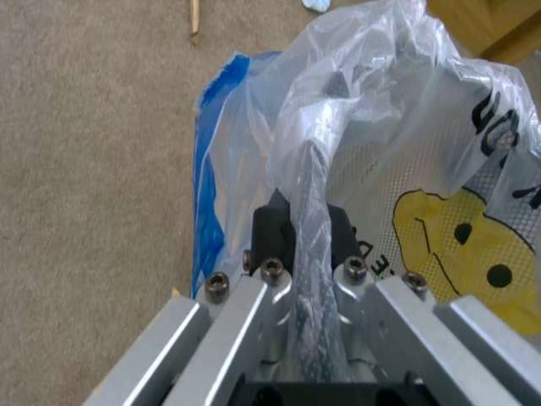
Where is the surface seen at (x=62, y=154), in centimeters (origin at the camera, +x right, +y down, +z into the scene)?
(-25.6, -4.6, 32.8)

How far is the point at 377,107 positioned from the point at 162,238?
0.300 m

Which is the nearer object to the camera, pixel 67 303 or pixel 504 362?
pixel 504 362

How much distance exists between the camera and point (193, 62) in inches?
17.29

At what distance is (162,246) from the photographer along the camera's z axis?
36.2 centimetres

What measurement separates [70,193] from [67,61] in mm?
134

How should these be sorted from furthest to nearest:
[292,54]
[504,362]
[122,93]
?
[122,93] → [292,54] → [504,362]

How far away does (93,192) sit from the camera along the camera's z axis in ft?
1.103

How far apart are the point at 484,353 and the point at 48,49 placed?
1.543 feet

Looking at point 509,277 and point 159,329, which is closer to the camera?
point 159,329

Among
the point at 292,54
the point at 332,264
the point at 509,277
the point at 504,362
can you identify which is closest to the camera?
the point at 504,362

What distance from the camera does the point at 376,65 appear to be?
145 mm

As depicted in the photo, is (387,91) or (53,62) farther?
(53,62)

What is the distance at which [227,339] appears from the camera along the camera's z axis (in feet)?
0.233

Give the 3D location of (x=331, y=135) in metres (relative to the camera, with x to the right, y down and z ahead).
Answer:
(0.026, -0.023, 0.121)

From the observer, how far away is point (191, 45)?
0.444 meters

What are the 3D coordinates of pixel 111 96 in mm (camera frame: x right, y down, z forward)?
(-220, -111, 369)

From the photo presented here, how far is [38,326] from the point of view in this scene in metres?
0.286

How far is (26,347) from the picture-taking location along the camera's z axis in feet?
0.915

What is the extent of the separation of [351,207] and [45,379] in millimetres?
334

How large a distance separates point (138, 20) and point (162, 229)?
0.802ft

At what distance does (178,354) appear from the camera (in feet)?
0.244
